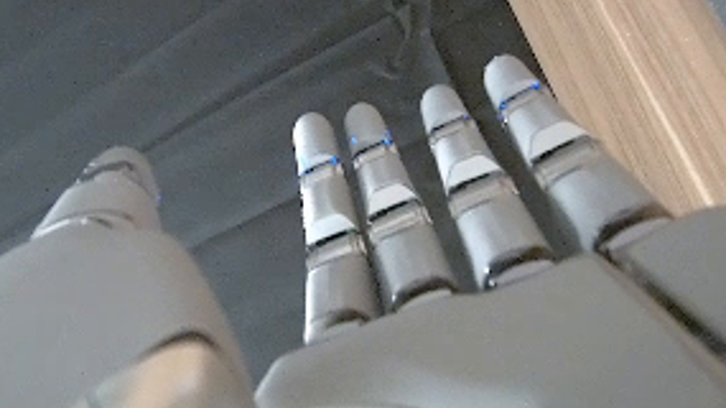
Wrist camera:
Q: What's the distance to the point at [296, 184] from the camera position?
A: 51.2 centimeters
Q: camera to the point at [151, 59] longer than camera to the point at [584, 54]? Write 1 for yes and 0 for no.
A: 1
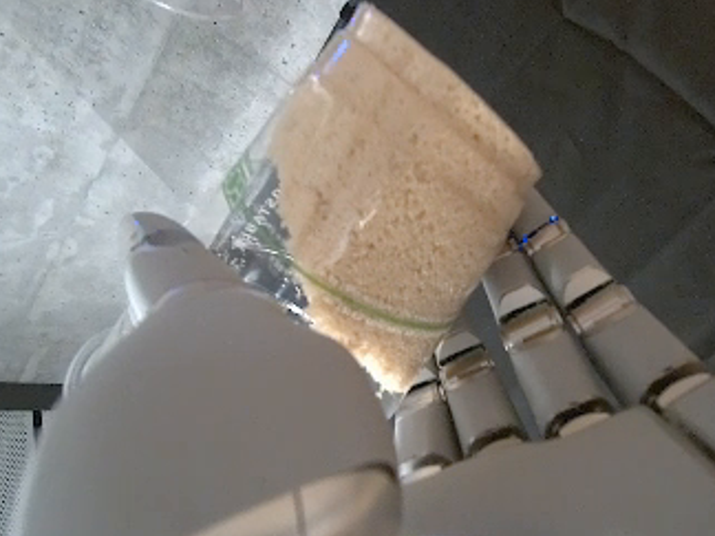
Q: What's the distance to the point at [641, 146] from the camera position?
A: 48.1 centimeters
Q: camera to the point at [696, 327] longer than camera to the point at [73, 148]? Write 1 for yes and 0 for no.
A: 0
